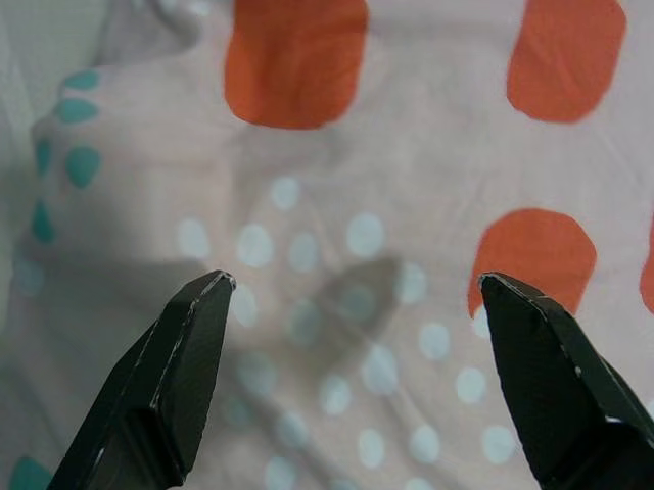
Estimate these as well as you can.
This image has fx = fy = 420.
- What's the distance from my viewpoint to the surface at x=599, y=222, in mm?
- 140 millimeters
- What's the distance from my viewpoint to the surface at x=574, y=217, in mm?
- 140 millimeters
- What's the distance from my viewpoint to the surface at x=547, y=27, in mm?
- 137 millimeters
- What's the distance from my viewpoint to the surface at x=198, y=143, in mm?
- 131 millimeters
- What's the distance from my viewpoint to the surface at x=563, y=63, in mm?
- 138 millimeters
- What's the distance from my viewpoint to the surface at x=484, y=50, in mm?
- 138 millimeters
